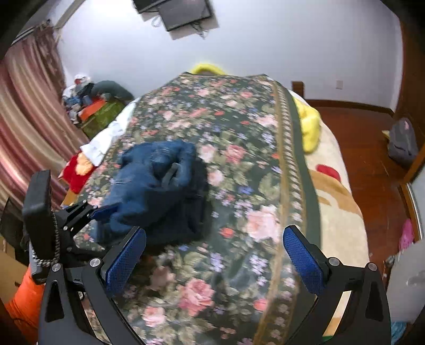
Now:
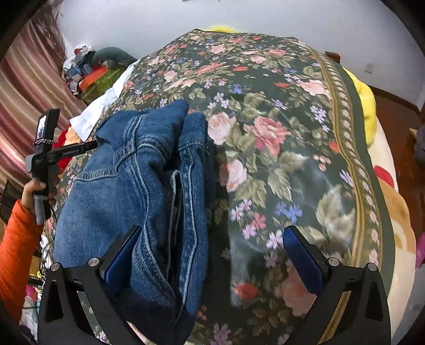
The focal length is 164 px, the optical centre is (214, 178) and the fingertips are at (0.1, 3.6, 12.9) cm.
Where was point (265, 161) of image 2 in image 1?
[232, 168]
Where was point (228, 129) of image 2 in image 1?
[212, 153]
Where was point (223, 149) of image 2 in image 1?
[209, 164]
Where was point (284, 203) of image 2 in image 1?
[243, 186]
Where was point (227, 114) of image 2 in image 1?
[211, 145]
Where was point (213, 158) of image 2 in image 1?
[203, 169]
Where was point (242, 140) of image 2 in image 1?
[220, 159]
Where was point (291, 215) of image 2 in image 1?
[247, 192]
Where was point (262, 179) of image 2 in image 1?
[231, 177]
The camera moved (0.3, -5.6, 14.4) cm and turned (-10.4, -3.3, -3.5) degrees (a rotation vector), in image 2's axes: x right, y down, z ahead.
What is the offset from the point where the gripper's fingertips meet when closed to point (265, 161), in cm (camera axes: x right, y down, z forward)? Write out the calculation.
In image 1: (232, 168)
Lens distortion: small
Corrected for the turn = (232, 168) rotated by (10.4, 3.3, 3.5) degrees = (244, 139)
Parallax in y = 139 − 161 = -22 px
Pixels from centre = 139 − 178 = -39 px
Depth = (focal length × move down − pixels from centre × move ahead) ÷ parallax = (164 × (-5.6) − (-39) × 14.4) ÷ (-22) = (-918.4 − (-561.6)) ÷ (-22) = -356.8 ÷ (-22) = 16.2 cm
Right of the camera ≈ 5.2 cm
Down from the camera ≈ -1.8 cm
From the fingertips = (right, down, depth) − fingertips = (5.2, -1.8, 16.2) − (0.1, 3.6, 12.9) = (5.1, -5.4, 3.3) cm
Between the fingers? no
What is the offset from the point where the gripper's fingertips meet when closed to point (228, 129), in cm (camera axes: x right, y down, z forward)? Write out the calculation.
In image 1: (212, 153)
Lens distortion: small
Corrected for the turn = (212, 153) rotated by (10.4, 3.3, 3.5) degrees = (224, 121)
Parallax in y = 121 − 129 = -8 px, too small to triangulate
Depth ≈ 20.2 cm
Right of the camera ≈ 1.8 cm
Down from the camera ≈ -6.3 cm
From the fingertips = (right, down, depth) − fingertips = (1.8, -6.3, 20.2) − (0.1, 3.6, 12.9) = (1.7, -9.9, 7.3) cm
Between the fingers? no
